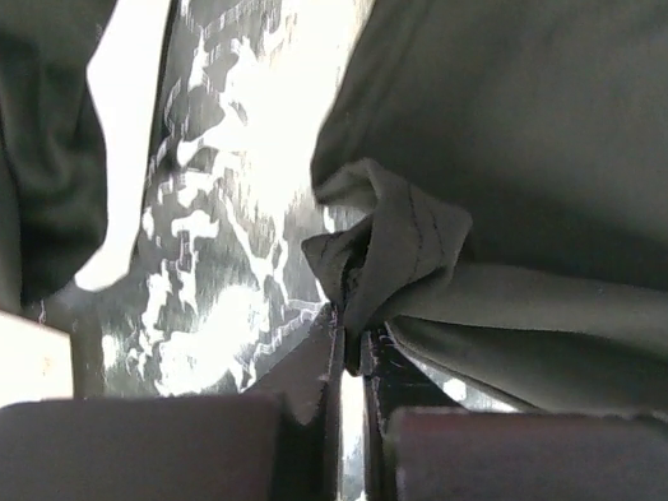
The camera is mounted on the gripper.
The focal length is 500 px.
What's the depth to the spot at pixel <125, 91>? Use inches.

7.7 in.

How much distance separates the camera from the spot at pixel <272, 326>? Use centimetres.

25.5 cm.

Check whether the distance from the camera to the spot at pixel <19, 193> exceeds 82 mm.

Yes.

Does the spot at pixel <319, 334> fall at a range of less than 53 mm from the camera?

No.

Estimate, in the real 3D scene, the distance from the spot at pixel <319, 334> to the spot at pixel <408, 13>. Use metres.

0.115 m.

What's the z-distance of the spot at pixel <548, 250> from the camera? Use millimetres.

201 mm.

